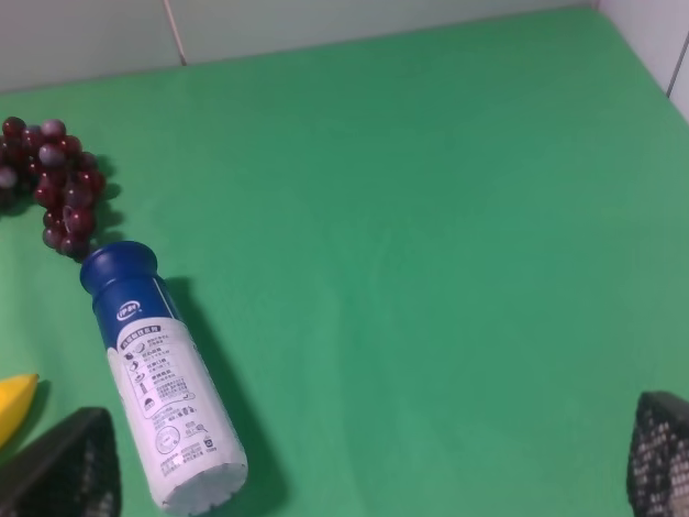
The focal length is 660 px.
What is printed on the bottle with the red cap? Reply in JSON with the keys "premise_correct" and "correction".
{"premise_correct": false, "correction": "The bottle's cap is blue, not red."}
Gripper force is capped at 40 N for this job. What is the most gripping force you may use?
I may use at most 40 N.
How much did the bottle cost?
I can't tell the bottle's price from the photo.
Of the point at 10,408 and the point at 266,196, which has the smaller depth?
the point at 10,408
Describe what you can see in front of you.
A plain green surface fills most of the view, with pale panels along its far edge and at the right. On the left are a bunch of dark red grapes, a white and blue bottle lying on its side, and part of something yellow at the edge. Two dark, textured gripper tips show in the lower corners.
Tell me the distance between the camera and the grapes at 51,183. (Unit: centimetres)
about 47.9 cm
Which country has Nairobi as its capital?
Nairobi is the capital of Kenya.
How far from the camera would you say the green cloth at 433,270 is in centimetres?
about 44.5 cm
